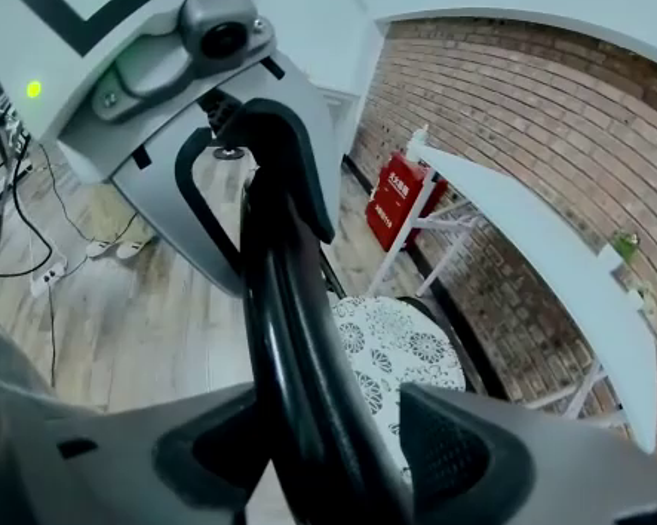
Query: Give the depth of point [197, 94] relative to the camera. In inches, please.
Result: 3.2 in.
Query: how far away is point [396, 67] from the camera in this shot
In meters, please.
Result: 1.382 m.
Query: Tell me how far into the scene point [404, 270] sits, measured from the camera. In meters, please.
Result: 1.316 m.
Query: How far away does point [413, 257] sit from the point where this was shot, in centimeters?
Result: 140.7 cm.
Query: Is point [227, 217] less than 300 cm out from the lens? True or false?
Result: True.
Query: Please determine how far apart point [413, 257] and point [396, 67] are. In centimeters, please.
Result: 148.8 cm.
